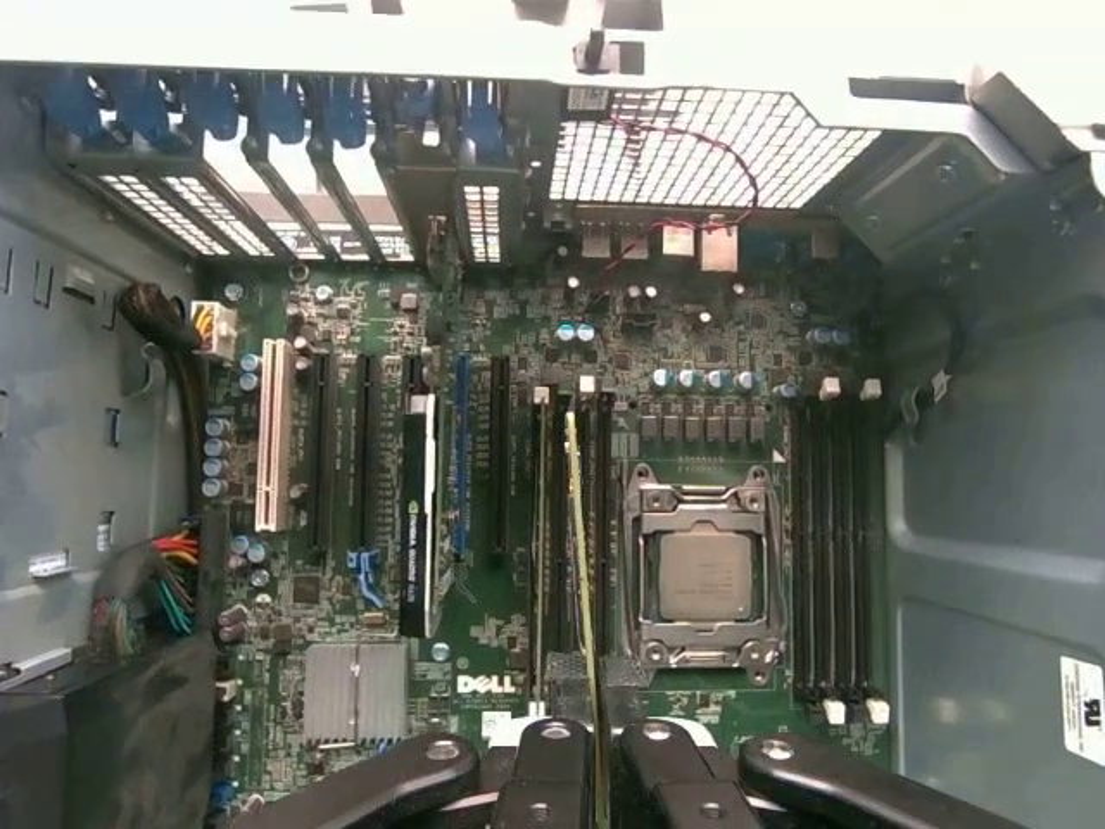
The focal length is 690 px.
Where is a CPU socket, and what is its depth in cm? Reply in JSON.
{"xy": [703, 560], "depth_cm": 31.6}
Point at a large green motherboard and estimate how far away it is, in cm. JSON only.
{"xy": [684, 379], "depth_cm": 32.2}
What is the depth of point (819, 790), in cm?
9.7
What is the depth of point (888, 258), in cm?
28.8
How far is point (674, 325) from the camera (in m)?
0.332
